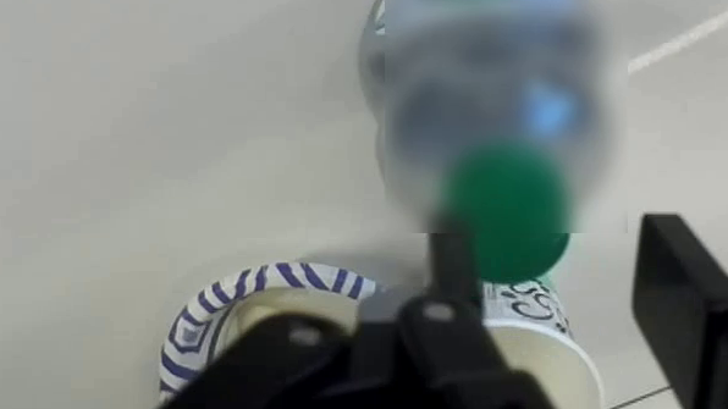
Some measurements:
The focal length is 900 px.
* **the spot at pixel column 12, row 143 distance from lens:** 45 centimeters
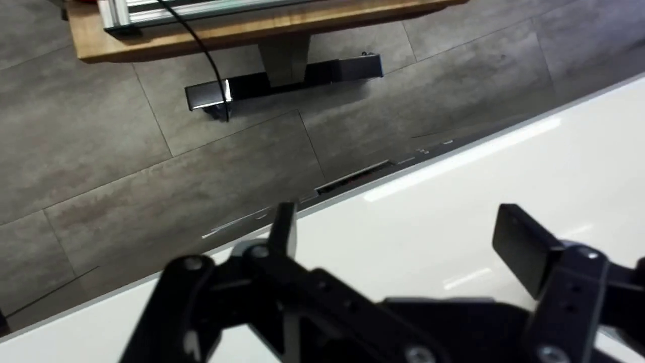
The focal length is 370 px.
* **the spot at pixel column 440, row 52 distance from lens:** 140 centimeters
